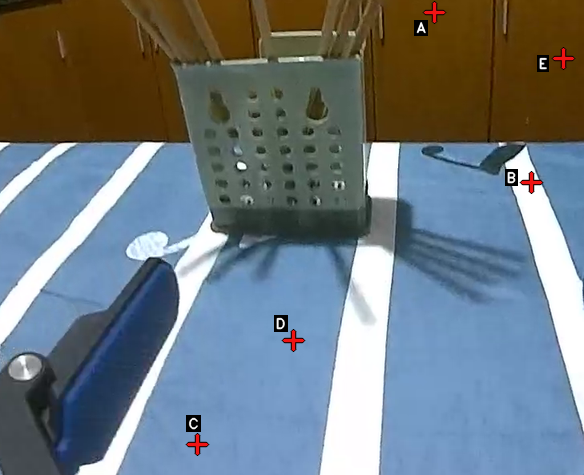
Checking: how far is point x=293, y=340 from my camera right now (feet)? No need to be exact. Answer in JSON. {"answer_ft": 1}
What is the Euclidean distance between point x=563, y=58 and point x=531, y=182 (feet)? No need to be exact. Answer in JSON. {"answer_ft": 4}
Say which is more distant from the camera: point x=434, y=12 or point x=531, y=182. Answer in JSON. {"answer": "point x=434, y=12"}
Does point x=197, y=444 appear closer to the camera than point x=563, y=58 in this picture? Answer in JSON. {"answer": true}
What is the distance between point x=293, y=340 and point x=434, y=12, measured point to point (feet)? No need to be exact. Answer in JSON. {"answer_ft": 4}
